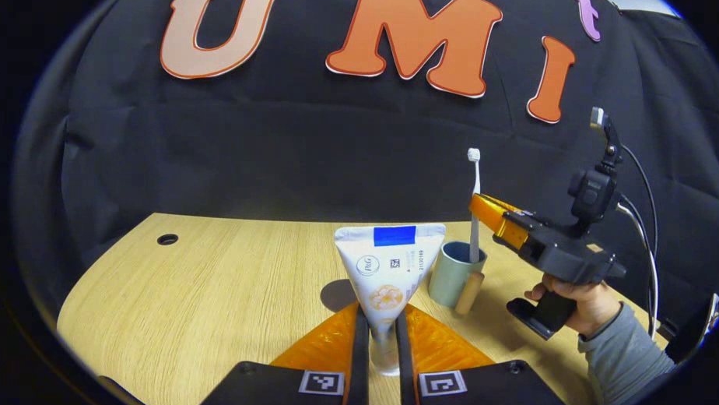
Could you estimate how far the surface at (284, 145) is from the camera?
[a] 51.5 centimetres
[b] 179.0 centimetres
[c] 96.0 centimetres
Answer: a
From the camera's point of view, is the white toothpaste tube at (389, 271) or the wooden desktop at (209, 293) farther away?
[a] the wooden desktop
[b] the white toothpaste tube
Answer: a
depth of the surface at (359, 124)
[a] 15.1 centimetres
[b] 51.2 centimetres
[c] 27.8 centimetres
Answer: b
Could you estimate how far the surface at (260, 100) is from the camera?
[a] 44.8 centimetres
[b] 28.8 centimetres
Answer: a
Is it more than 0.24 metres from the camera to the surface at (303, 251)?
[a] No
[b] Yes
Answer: b
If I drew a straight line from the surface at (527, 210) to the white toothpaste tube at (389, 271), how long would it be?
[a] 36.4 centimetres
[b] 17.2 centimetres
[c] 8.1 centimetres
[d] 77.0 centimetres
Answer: d
